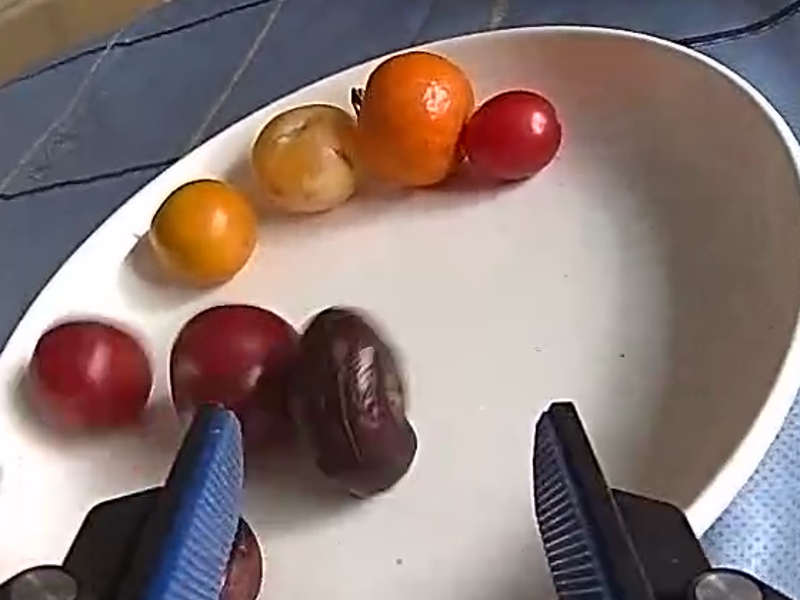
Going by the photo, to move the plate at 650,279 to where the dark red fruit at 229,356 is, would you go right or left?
left

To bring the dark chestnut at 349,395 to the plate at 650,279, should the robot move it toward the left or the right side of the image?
right

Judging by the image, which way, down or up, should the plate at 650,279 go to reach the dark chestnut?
down

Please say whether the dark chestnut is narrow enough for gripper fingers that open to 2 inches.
Yes.

